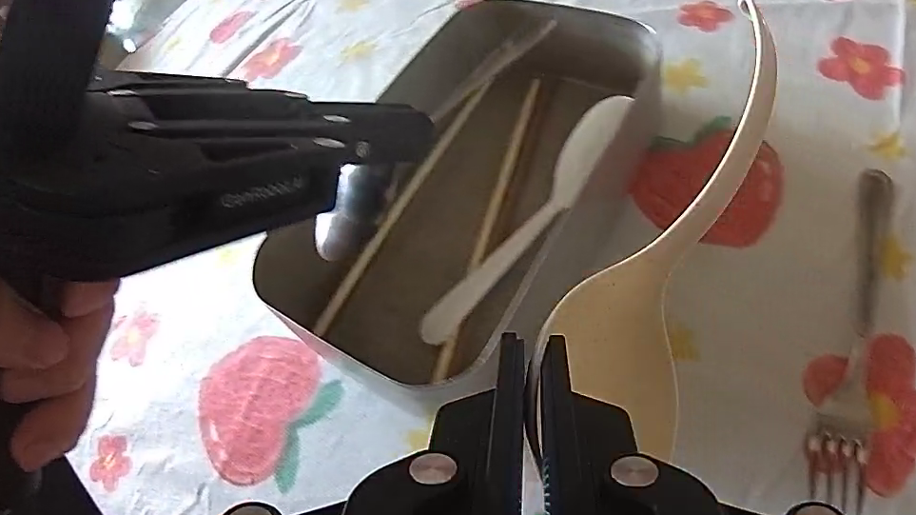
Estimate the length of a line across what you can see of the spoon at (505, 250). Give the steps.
Physical size ~ 15.4 cm
Edges: (432, 344), (627, 97)
Apparent size = sqrt((627 - 432)**2 + (344 - 97)**2) = 315 px
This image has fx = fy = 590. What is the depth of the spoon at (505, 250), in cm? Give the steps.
Distance = focal length * physical size / apparent size = 590 * 15.4 / 315 = 28.8 cm
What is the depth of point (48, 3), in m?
0.079
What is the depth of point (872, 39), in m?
0.326
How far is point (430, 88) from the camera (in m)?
0.314
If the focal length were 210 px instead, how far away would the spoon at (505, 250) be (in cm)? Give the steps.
Distance = focal length * physical size / apparent size = 210 * 15.4 / 315 = 10.3 cm
